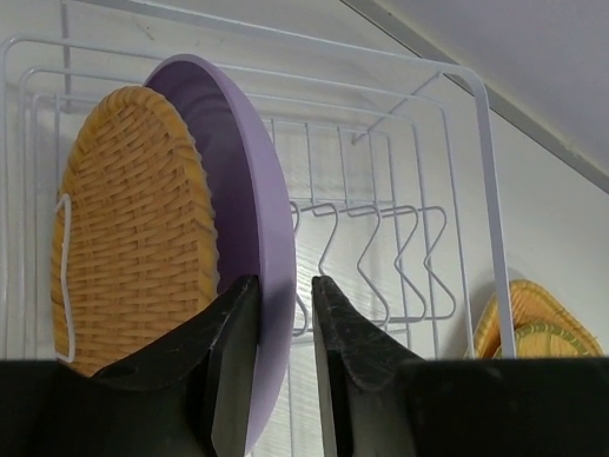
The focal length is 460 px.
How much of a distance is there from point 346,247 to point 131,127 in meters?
0.225

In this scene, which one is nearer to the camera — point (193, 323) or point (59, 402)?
point (59, 402)

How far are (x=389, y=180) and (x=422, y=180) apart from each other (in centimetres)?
3.5

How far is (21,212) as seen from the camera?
28.6 cm

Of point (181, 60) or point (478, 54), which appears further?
point (478, 54)

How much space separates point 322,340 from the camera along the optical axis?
9.3cm

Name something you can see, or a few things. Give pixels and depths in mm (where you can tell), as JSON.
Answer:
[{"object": "round purple plate", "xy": [240, 167]}, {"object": "orange woven plate", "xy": [134, 226], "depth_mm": 208}]

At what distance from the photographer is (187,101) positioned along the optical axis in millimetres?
212

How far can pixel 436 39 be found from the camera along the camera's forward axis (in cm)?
48.4

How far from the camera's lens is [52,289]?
0.929 ft

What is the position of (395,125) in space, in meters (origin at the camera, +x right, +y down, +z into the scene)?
(0.086, -0.098, 0.438)

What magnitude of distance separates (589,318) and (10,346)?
0.565 m

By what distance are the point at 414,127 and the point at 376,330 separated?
377 mm

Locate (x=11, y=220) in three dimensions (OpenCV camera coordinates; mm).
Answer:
(-185, -5, 288)

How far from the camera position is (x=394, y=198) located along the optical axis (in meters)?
0.422

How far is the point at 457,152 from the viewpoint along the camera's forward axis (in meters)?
0.470

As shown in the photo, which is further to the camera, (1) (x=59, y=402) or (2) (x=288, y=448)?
(2) (x=288, y=448)

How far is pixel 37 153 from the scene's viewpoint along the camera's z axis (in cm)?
29.9
